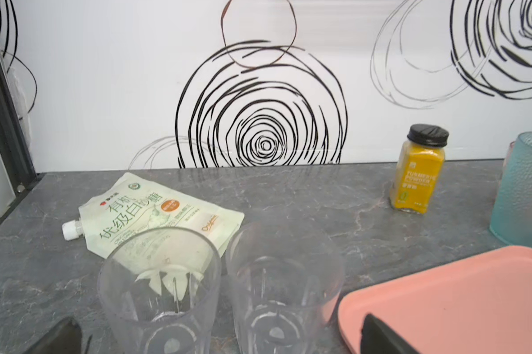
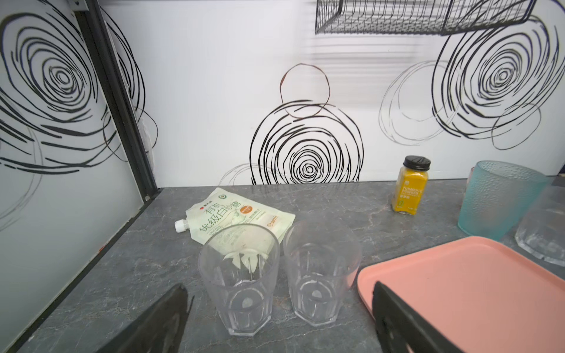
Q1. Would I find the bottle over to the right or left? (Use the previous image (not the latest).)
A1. right

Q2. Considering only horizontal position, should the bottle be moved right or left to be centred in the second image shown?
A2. left

